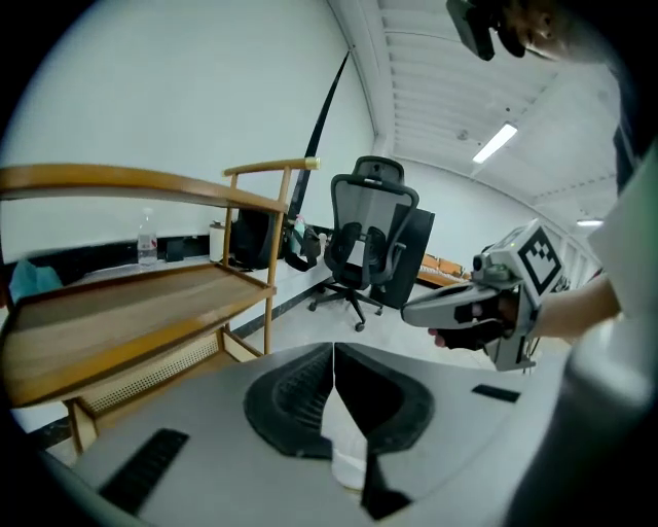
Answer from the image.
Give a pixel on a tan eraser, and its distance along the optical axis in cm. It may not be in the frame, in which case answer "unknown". unknown
